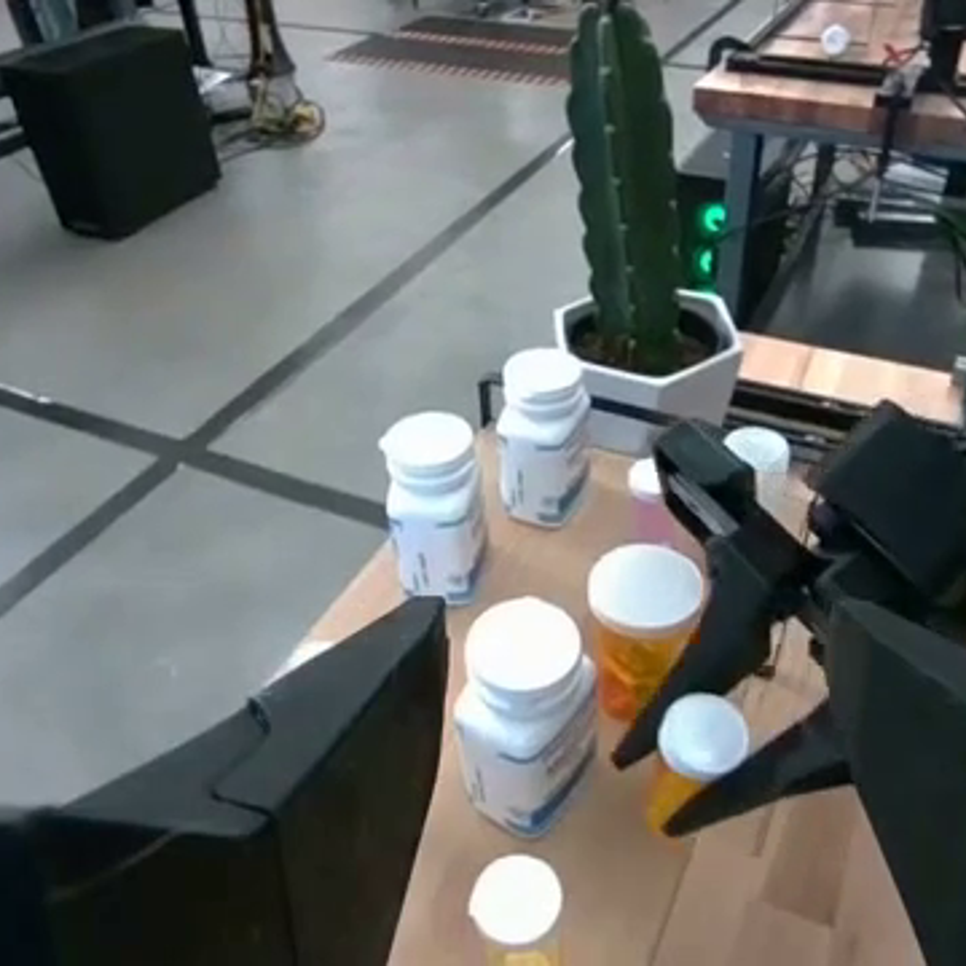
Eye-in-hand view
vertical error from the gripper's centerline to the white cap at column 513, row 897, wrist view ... Down by 14.3 cm
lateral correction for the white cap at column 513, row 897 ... Left
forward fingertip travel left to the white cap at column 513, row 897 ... 10.1 cm
